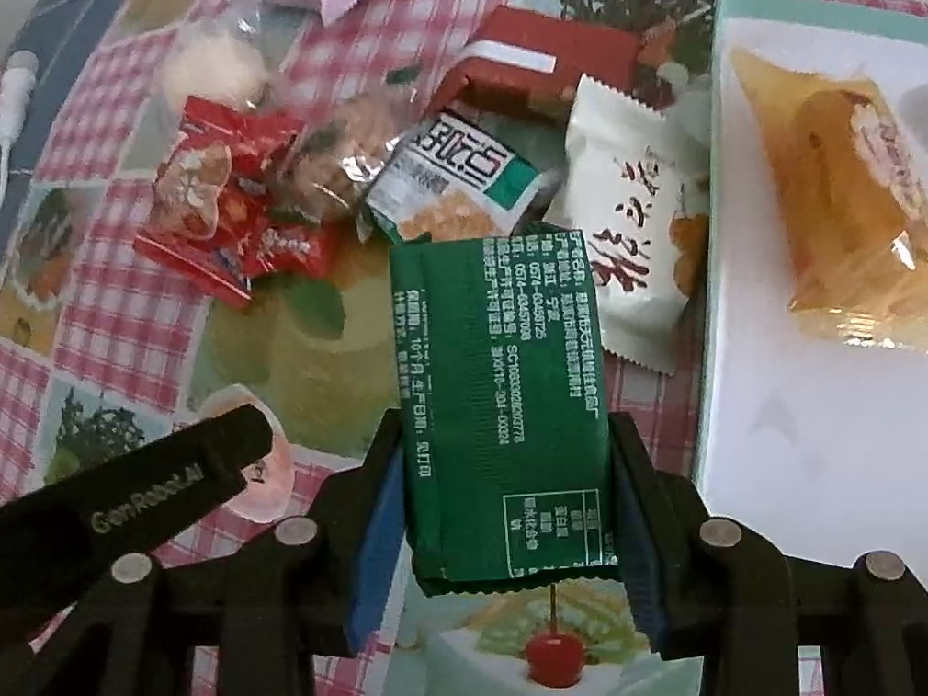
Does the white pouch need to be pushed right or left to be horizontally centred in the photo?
left
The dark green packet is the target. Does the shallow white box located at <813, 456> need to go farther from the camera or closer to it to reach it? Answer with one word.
closer
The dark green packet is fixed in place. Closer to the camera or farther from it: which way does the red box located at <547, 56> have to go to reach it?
closer
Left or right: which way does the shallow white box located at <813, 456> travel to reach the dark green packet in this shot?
left
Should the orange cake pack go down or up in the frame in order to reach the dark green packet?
down
